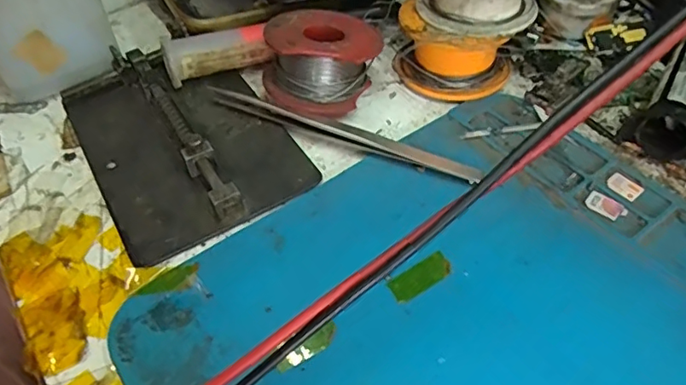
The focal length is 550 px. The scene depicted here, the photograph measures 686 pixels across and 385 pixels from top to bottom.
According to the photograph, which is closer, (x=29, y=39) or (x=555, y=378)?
(x=555, y=378)

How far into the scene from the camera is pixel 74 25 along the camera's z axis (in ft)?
0.81

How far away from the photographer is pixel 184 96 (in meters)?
0.26

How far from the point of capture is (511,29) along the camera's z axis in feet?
0.78

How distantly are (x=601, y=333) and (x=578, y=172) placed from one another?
71mm

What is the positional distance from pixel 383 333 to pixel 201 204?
0.09 meters

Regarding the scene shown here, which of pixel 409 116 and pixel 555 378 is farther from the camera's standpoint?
pixel 409 116

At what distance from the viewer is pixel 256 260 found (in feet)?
0.66

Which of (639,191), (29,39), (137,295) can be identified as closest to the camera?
(137,295)

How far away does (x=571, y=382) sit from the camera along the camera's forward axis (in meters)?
0.17

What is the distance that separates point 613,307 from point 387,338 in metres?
0.08

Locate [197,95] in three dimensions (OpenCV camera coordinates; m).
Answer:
(-0.068, -0.046, 0.260)

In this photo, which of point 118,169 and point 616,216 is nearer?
point 616,216

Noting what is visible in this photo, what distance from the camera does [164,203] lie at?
21.9cm

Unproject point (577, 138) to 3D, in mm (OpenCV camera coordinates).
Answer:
(99, -23, 234)

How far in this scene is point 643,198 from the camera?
212mm

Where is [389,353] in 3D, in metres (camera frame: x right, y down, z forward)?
(0.015, 0.051, 0.176)

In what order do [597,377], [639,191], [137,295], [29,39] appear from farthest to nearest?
[29,39], [639,191], [137,295], [597,377]

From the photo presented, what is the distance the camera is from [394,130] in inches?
9.64

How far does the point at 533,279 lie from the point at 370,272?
6.8 cm

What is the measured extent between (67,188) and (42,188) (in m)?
0.01

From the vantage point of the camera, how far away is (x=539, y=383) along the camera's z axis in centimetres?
16.9
